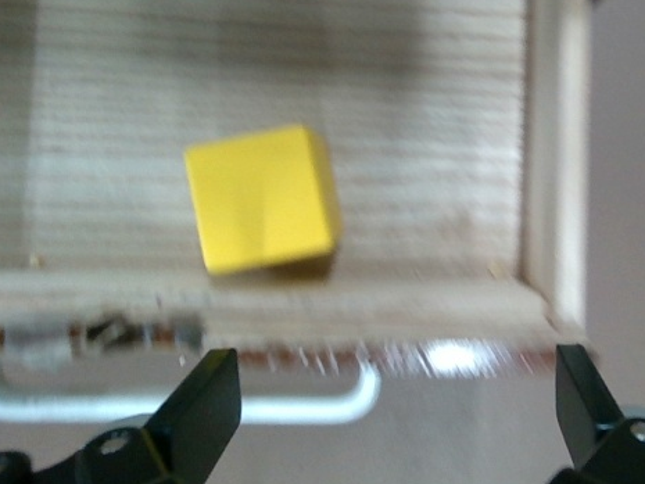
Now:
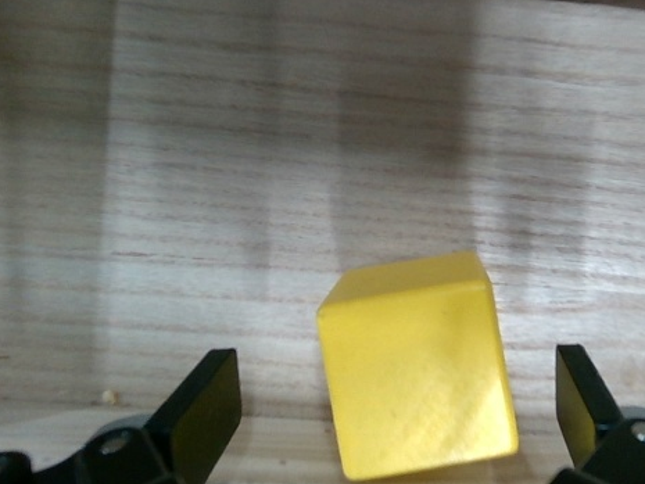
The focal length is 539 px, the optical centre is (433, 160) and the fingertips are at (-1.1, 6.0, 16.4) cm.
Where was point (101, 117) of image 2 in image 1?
[30, 43]
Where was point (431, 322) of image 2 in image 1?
[266, 157]
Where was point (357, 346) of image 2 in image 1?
[214, 174]
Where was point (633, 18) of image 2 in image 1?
out of view
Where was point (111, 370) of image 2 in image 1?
[36, 241]
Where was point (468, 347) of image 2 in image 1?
[293, 174]
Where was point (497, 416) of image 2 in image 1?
[314, 221]
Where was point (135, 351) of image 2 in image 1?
[56, 225]
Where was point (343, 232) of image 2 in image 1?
[223, 128]
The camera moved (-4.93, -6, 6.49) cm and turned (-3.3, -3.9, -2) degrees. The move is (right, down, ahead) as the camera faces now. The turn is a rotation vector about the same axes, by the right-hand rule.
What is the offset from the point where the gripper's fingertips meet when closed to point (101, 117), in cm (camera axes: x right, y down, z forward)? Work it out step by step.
Same point in image 1: (30, 43)
Lens distortion: small
Corrected for the turn = (30, 43) rotated by (3.3, 3.9, 2) degrees = (84, 3)
Parallax in y = 3 - 117 = -114 px
Pixels from centre = 3 - 160 = -157 px
Depth = (focal length × move down - pixels from centre × move ahead) / parallax = (539 × (-6) - (-157) × 6.49) / (-114) = (-3234 - (-1018.93)) / (-114) = -2215.07 / (-114) = 19.4 cm
Right of the camera ≈ -12.1 cm
Down from the camera ≈ -1.6 cm
From the fingertips = (right, down, depth) - fingertips = (-12.1, -1.6, 19.4) - (-1.1, 6.0, 16.4) = (-11.0, -7.6, 3.0) cm
Would closing now pinch that exact spot? no
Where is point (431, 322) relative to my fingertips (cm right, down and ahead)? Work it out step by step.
Same point in image 1: (266, 157)
Lens distortion: small
Corrected for the turn = (266, 157) rotated by (3.3, 3.9, 2) degrees = (306, 121)
Parallax in y = 121 - 322 = -201 px
Pixels from centre = 121 - 160 = -39 px
Depth = (focal length × move down - pixels from centre × move ahead) / parallax = (539 × (-6) - (-39) × 6.49) / (-201) = (-3234 - (-253.11)) / (-201) = -2980.89 / (-201) = 14.8 cm
Right of the camera = (x - centre x) × depth / focal length = (431 - 433) × 14.8 / 539 = -0.1 cm
Down from the camera = (y - centre y) × depth / focal length = (322 - 160) × 14.8 / 539 = 4.4 cm
From the fingertips = (right, down, depth) - fingertips = (-0.1, 4.4, 14.8) - (-1.1, 6.0, 16.4) = (1.0, -1.6, -1.6) cm
Would closing now pinch that exact spot? maybe
